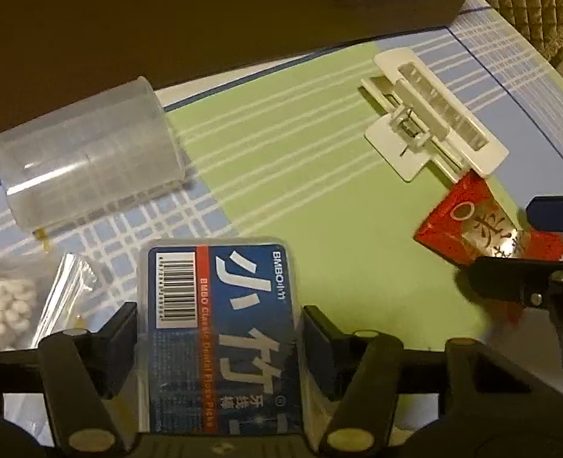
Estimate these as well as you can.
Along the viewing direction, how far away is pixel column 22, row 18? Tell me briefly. Estimated at 12.6cm.
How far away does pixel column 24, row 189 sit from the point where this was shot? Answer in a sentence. I'd say 14.8cm.
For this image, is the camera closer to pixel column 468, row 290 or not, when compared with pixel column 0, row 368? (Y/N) N
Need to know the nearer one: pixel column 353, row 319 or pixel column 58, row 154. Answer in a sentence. Pixel column 58, row 154 is nearer.
